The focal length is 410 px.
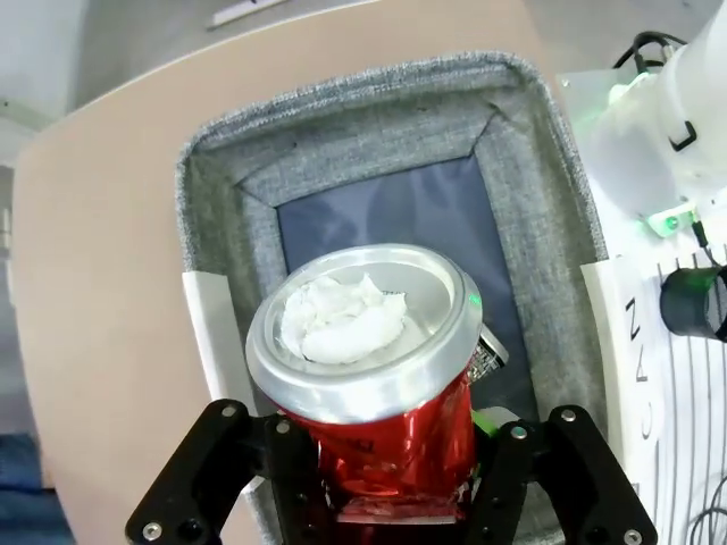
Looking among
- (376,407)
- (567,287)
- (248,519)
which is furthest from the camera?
(248,519)

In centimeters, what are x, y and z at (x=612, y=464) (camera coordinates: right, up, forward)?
(6.4, -4.8, 8.4)

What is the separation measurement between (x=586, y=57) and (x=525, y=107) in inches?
37.64

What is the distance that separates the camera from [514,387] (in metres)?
0.274

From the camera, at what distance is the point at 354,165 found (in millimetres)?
290

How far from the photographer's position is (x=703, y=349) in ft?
1.198

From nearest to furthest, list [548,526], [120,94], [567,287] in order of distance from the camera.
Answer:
[548,526]
[567,287]
[120,94]

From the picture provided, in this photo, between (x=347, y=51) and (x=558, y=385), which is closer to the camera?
(x=558, y=385)

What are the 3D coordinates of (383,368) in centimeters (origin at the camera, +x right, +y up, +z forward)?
(0.4, -1.9, 8.5)

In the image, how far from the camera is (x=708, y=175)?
0.266 meters

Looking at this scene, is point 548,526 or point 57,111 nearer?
point 548,526

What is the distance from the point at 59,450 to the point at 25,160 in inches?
13.74

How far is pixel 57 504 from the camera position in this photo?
0.410 metres

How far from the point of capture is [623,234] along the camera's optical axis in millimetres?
379

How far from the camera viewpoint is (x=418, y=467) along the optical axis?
0.305 feet

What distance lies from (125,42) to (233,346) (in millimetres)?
1846

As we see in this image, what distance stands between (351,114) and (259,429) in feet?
0.659

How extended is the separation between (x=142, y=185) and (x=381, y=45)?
0.246 meters

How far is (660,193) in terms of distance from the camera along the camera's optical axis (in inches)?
12.69

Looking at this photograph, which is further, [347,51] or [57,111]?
[57,111]

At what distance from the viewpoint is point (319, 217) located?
30.0 centimetres

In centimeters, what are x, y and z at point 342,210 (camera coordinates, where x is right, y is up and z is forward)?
(-1.5, 5.0, 29.8)

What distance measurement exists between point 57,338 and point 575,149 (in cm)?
48.3
